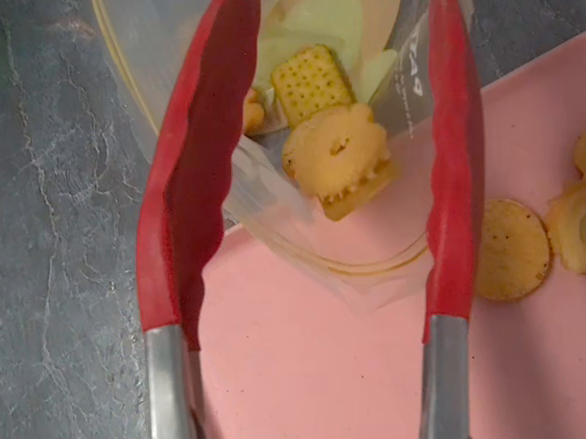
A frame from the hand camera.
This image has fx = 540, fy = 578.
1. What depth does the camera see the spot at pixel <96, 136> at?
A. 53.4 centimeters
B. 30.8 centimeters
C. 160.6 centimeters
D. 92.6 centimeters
B.
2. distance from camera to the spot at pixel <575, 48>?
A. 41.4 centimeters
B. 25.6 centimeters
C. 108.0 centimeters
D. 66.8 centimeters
B.
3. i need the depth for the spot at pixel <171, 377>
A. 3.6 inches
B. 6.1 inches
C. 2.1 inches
A.
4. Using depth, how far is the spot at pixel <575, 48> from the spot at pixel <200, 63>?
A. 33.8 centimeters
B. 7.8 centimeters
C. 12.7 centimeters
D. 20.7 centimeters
D.
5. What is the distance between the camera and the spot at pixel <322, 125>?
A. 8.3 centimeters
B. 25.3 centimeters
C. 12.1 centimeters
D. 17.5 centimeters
B.
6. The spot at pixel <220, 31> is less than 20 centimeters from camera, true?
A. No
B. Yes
B.
